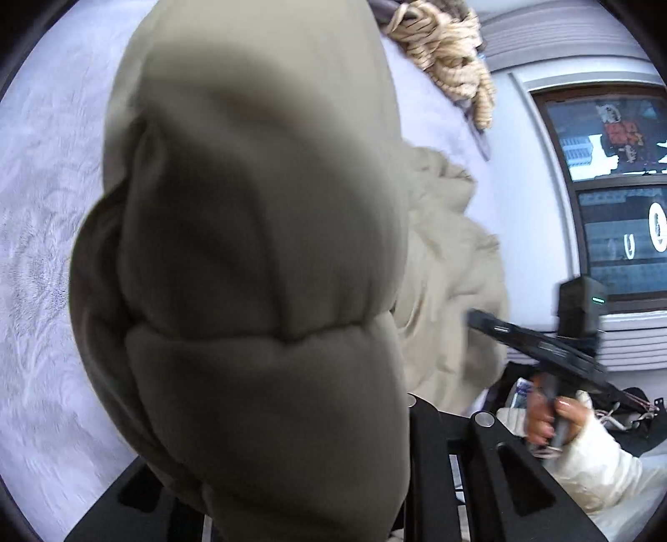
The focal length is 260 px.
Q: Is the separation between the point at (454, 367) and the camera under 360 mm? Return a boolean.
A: True
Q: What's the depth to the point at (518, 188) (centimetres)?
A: 90.8 cm.
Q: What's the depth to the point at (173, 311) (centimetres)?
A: 4.4 cm.
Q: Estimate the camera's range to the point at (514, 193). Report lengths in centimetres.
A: 93.0 cm.
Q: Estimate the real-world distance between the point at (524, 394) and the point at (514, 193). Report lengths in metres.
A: 0.917 m.
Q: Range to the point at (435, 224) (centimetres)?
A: 21.8 cm.
